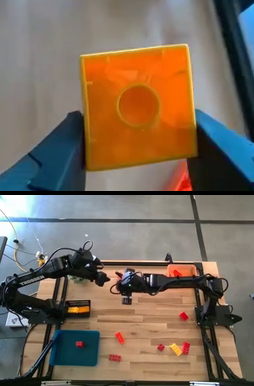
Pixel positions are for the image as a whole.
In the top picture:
1. Tell me the width of the small yellow block at [137, 106] in the real world. (in centimeters) Answer in a sentence.
From the image, the width of the small yellow block at [137, 106] is estimated at 3.0 cm.
2. Find the distance between the small yellow block at [137, 106] and the camera. (in centimeters) Answer in a sentence.
From the viewpoint of this photo, the small yellow block at [137, 106] is 9.0 cm away.
